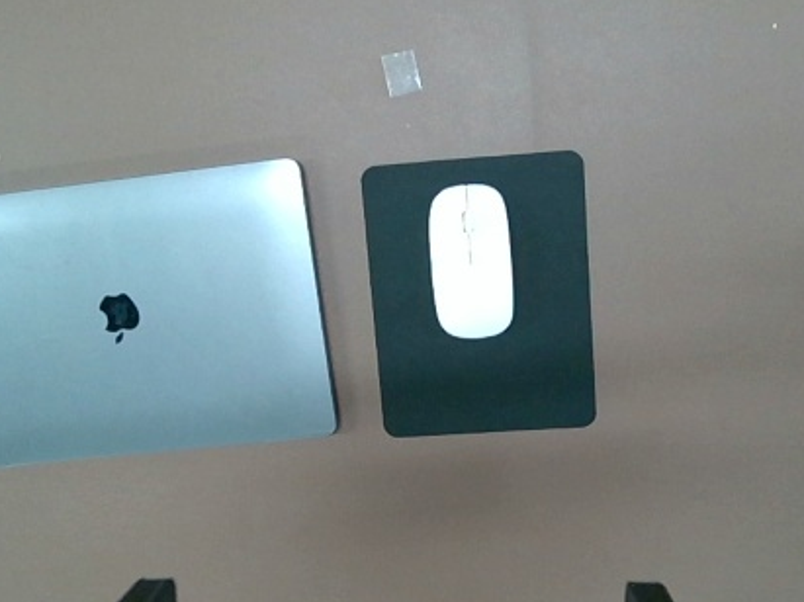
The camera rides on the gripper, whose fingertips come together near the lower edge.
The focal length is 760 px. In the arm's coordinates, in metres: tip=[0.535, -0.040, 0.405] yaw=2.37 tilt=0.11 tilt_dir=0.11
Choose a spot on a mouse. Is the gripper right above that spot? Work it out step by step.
Mouse: pixel (472, 262)
Going straight down, the gripper lands at: (475, 300)
Gap right in the picture: about -0.002 m
Gap up in the picture: about 0.028 m
Picture right, in the arm's axes = (cos(yaw), sin(yaw)) = (cos(2.37), sin(2.37)) = (-0.717, 0.697)
Picture up, in the arm's axes = (-sin(yaw), cos(yaw)) = (-0.697, -0.717)
Move = gap right * picture right + gap up * picture up = -0.002 * (-0.717, 0.697) + 0.028 * (-0.697, -0.717) = (-0.018, -0.021) m
Goal = tip + move = (0.535, -0.040) + (-0.018, -0.021) = (0.517, -0.061) m
Length of the move = sqrt((-0.018)^2 + (-0.021)^2) = 0.028 m
Lined up (within 0.02 m)? 0.028 >= 0.02, so no
